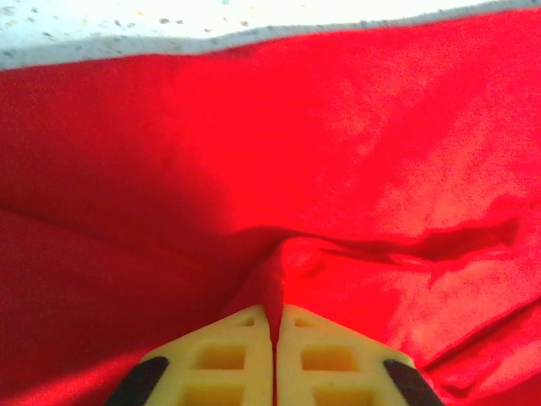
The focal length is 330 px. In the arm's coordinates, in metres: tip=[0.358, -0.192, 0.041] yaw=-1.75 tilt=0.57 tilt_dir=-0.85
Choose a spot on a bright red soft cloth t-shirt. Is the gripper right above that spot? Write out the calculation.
Bright red soft cloth t-shirt: pixel (348, 177)
Spot straight below the gripper: (251, 300)
Offset right in the image ≈ 0.036 m
Offset up in the image ≈ 0.043 m
Image right, in the arm's axes = (cos(yaw), sin(yaw)) = (cos(-1.75), sin(-1.75)) = (-0.178, -0.984)
Image up, in the arm's axes = (-sin(yaw), cos(yaw)) = (0.984, -0.178)
Move = offset right × image right + offset up × image up = 0.036 × (-0.178, -0.984) + 0.043 × (0.984, -0.178) = (0.036, -0.043) m
Target = tip + move = (0.358, -0.192) + (0.036, -0.043) = (0.394, -0.235) m
Length of the move = √(0.036² + (-0.043)²) = 0.056 m
Lined up (within 0.02 m)? 0.056 ≥ 0.02, so no
